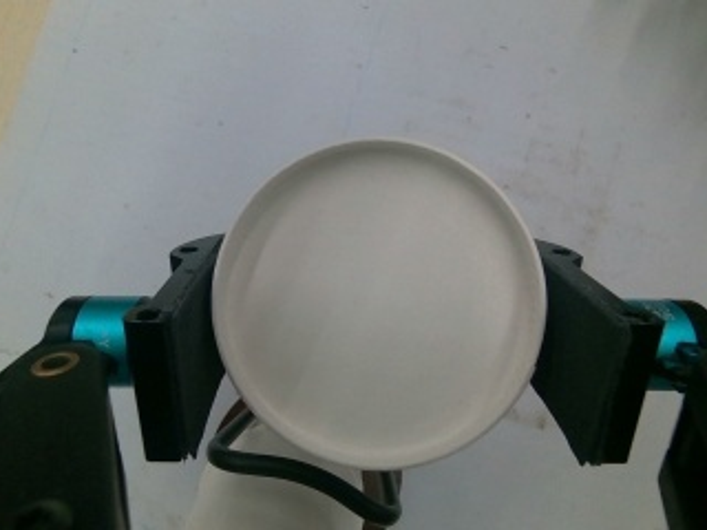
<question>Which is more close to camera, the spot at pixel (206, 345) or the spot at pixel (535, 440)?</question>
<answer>The spot at pixel (206, 345)</answer>
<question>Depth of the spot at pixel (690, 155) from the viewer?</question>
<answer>11.5 inches</answer>
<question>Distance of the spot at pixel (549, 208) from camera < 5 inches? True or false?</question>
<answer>False</answer>
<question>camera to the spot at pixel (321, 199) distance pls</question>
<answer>3.5 inches</answer>
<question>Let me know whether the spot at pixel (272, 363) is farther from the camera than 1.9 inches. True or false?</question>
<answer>True</answer>
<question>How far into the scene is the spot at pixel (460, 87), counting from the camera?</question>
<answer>11.5 inches</answer>
